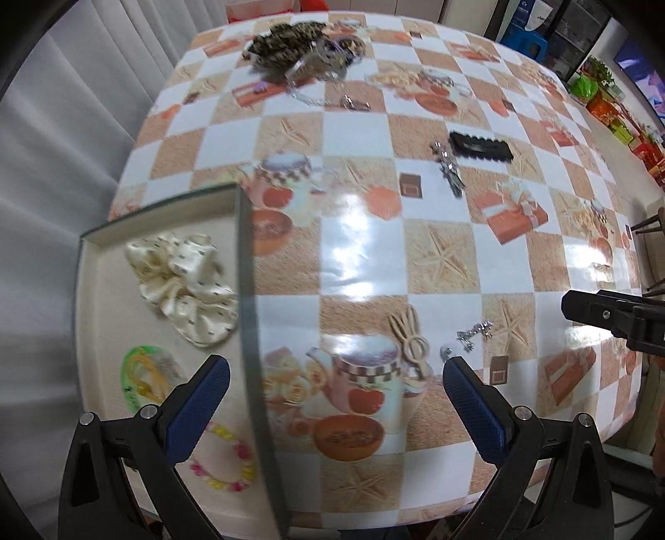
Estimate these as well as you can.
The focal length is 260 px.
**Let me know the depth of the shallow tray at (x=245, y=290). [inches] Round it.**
7 in

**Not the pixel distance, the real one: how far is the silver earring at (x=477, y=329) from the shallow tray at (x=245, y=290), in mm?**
181 mm

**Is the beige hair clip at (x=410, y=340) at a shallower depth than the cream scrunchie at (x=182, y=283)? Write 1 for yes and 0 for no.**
0

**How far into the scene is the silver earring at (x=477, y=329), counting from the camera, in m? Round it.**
0.18 m

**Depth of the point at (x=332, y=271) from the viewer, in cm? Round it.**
19 cm

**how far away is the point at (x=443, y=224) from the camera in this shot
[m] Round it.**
0.20 m

